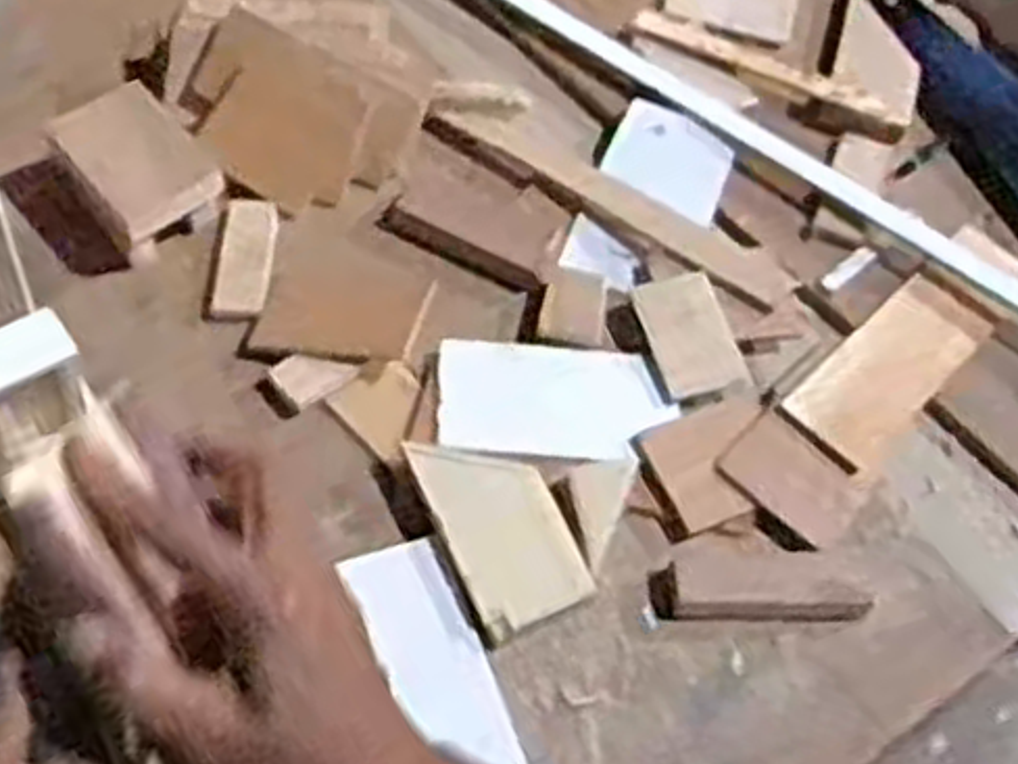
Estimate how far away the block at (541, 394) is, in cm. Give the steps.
Endpoints: (437, 394), (677, 411)
Physical size: about 12.6 cm
Apparent size = sqrt((677 - 437)^2 + (411 - 394)^2) = 241 px
Focal length: about 1410 px
Depth = focal length * physical size / apparent size = 1410 * 12.6 / 241 = 73.7 cm
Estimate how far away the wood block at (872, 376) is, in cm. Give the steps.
Endpoints: (952, 294), (820, 447)
Physical size: about 10.9 cm
Apparent size = sqrt((952 - 820)^2 + (447 - 294)^2) = 202 px
Depth = focal length * physical size / apparent size = 1410 * 10.9 / 202 = 76.1 cm
